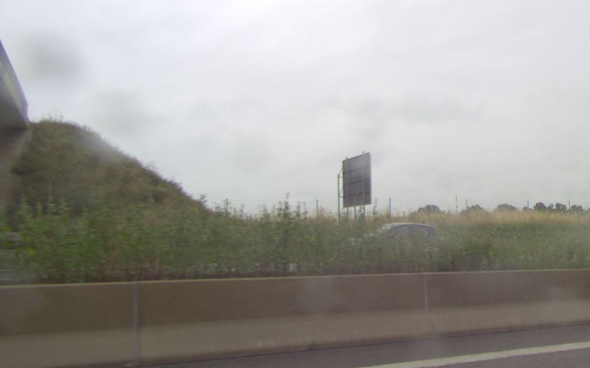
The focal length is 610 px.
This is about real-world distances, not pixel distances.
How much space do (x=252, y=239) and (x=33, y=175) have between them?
86.5 feet

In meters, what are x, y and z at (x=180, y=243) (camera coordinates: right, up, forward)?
(-1.29, -0.67, 7.48)

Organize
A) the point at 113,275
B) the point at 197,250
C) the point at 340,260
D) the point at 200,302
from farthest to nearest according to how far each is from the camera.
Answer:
the point at 340,260 > the point at 197,250 > the point at 113,275 > the point at 200,302

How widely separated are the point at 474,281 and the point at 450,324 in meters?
0.74

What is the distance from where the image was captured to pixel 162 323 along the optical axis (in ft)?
22.1

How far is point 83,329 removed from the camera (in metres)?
6.51

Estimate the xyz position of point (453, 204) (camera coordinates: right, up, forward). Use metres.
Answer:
(10.72, -1.32, 40.07)

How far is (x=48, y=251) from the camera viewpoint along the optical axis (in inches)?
295

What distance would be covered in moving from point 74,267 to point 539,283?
6080 millimetres

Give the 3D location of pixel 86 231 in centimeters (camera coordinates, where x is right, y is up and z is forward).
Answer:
(-231, -54, 753)

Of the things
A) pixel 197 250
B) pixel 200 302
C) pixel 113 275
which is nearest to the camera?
pixel 200 302

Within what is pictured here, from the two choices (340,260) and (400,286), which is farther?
(340,260)

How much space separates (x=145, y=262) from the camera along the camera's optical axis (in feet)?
24.4

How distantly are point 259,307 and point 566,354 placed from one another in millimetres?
3568

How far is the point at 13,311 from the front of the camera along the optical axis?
6363 millimetres

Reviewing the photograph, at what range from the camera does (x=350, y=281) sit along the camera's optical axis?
7.49 m

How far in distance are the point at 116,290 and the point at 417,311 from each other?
3543 millimetres

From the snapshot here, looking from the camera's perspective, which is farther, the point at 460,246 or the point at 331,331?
the point at 460,246

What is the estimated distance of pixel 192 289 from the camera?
693 cm

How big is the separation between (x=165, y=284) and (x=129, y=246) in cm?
80

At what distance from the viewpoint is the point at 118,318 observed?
21.6ft

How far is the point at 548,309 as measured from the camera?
836 cm

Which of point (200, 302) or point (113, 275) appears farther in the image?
point (113, 275)
